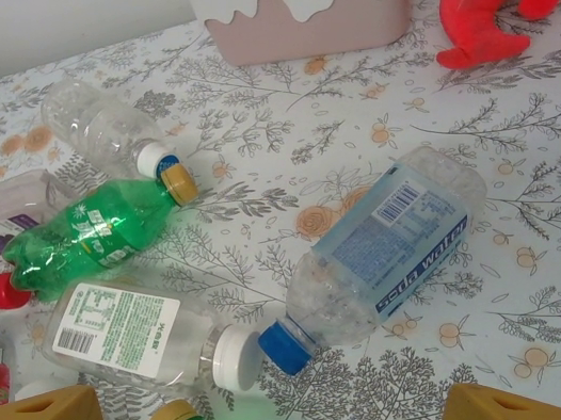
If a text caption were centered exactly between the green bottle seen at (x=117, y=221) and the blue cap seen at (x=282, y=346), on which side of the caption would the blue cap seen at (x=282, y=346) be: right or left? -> right
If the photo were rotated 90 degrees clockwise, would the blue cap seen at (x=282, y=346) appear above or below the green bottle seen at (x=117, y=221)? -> below
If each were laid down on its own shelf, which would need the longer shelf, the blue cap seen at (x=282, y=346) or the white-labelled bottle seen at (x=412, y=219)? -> the white-labelled bottle
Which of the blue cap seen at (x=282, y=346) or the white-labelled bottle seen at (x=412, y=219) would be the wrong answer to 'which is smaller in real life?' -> the white-labelled bottle
